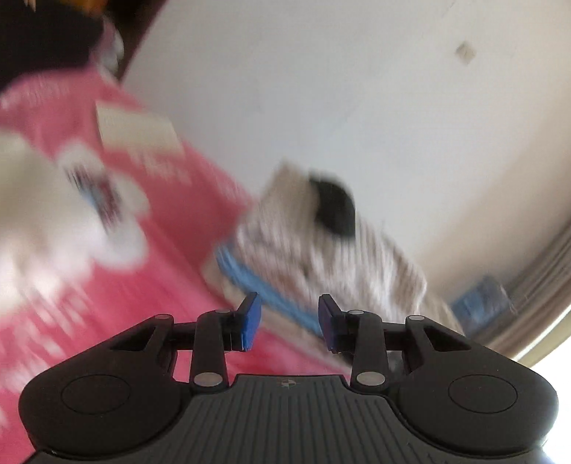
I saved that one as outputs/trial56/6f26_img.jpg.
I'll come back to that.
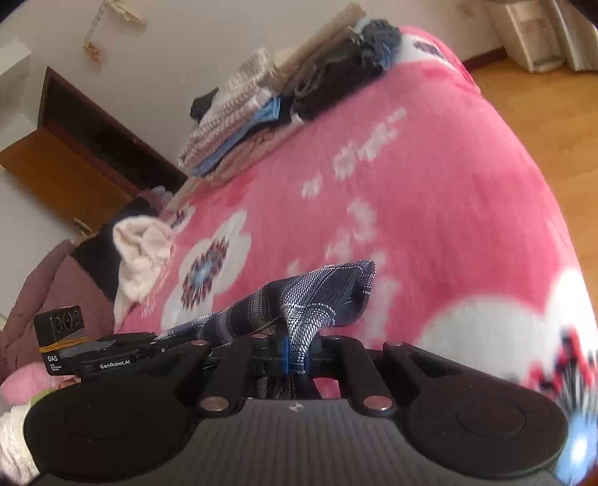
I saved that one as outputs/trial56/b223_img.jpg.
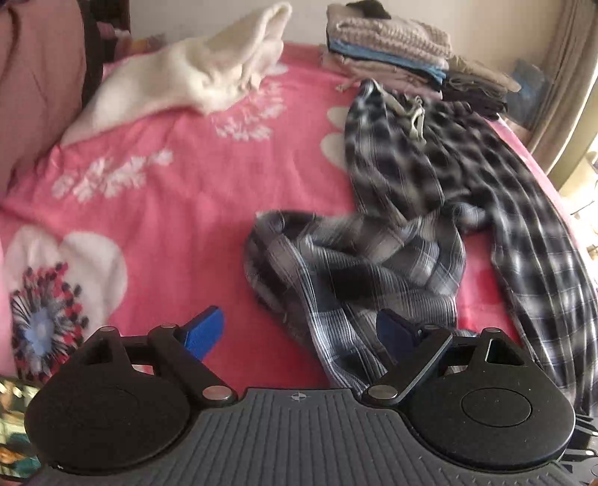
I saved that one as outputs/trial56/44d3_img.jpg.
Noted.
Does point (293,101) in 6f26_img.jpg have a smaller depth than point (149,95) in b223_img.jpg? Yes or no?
Yes

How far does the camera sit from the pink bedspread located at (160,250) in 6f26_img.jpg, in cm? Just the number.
35.8

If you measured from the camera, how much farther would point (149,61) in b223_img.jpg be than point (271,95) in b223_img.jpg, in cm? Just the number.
72.8

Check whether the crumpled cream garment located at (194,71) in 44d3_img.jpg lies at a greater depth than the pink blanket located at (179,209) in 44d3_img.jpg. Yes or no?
Yes

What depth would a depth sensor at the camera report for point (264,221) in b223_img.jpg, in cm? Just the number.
37.7

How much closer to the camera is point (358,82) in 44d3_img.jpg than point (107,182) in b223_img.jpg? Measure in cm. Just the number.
156.4

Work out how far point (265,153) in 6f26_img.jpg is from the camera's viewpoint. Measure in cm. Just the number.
132.3

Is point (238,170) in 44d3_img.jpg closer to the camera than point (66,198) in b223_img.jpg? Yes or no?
Yes

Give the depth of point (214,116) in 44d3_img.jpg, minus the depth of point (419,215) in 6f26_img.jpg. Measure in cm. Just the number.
-89.4

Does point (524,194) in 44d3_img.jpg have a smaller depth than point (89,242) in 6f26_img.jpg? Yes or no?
No

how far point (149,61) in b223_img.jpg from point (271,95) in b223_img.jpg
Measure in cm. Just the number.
142.3

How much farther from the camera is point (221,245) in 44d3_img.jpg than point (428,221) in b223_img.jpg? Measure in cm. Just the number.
4.6

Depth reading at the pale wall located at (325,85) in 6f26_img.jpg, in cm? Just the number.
111.7

